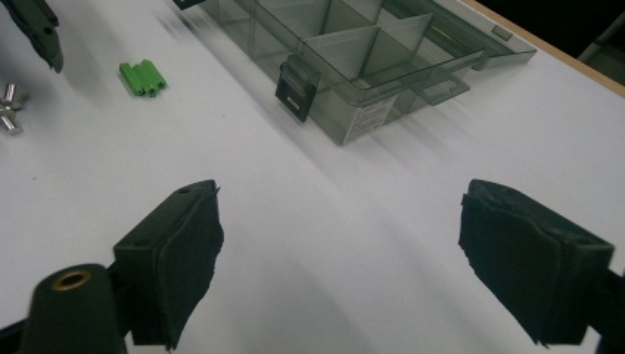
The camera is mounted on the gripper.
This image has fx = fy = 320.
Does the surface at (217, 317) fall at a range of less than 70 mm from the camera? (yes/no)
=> No
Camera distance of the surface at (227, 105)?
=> 193 mm
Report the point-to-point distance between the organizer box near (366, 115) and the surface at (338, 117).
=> 15 mm
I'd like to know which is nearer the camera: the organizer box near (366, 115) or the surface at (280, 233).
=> The surface at (280, 233)
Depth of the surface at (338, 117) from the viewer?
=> 177 mm
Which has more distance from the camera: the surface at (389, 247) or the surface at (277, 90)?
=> The surface at (277, 90)
